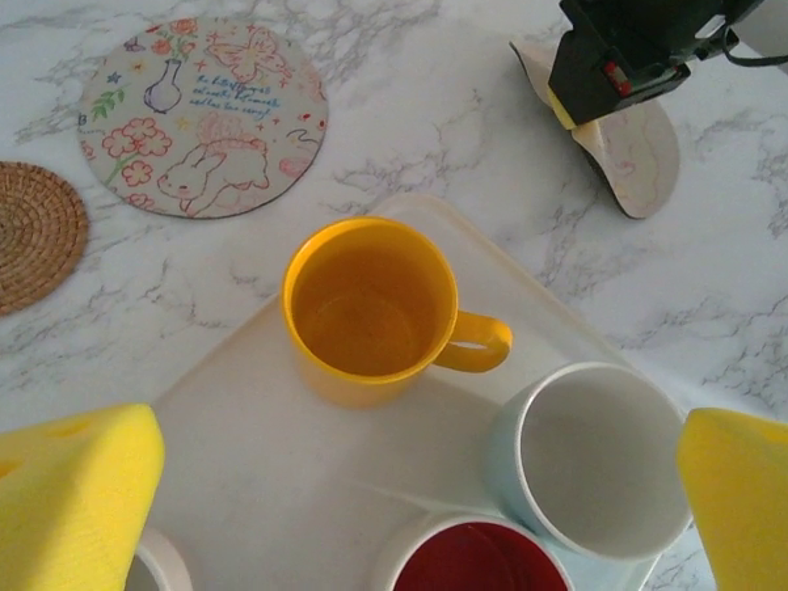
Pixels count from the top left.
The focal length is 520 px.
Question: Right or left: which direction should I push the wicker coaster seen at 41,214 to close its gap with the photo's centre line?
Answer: Right

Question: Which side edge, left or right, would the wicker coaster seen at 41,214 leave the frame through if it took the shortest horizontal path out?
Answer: Left

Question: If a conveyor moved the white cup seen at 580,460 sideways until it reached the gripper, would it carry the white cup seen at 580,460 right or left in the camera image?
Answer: Left

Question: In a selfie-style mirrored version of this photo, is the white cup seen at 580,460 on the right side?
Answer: No

